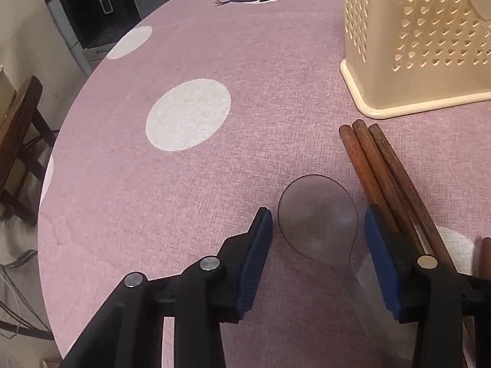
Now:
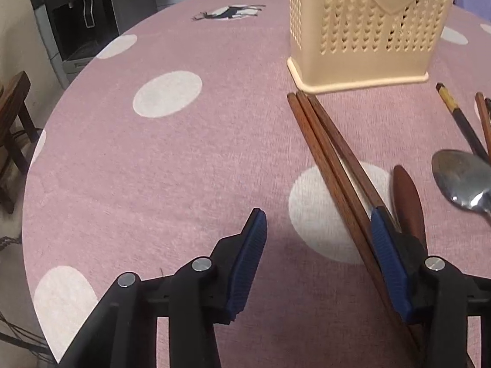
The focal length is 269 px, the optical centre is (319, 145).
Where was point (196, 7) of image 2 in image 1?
out of view
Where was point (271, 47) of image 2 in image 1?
[316, 43]
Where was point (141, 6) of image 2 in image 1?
out of view
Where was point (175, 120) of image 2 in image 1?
[198, 157]
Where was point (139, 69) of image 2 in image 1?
[153, 74]
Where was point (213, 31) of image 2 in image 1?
[241, 19]
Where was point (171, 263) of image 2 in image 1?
hidden
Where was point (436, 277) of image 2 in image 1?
on the gripper
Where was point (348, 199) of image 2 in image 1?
hidden
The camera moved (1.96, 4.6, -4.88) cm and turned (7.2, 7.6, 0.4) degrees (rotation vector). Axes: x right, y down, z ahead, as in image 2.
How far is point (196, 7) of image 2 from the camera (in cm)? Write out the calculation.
Match in image 1: out of view, so can't triangulate
Estimated depth ≈ 37.2 cm
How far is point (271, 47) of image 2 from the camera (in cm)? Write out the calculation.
Match in image 1: (316, 43)
Lens distortion: too large to triangulate
Estimated depth ≈ 27.0 cm
